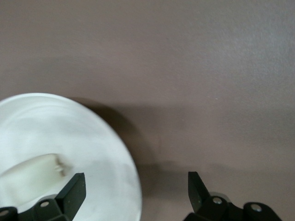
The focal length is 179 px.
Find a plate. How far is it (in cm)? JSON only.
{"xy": [69, 138], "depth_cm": 19.2}
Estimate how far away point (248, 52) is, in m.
0.155
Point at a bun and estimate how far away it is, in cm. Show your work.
Location: (27, 177)
Endpoints: (24, 162), (40, 196)
Apparent size = sqrt((40 - 24)^2 + (196 - 162)^2) = 38 px
Actual size: about 4.2 cm
Depth = focal length * actual size / apparent size = 179 * 4.2 / 38 = 19.8 cm
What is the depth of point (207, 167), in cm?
17.6
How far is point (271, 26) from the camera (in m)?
0.150
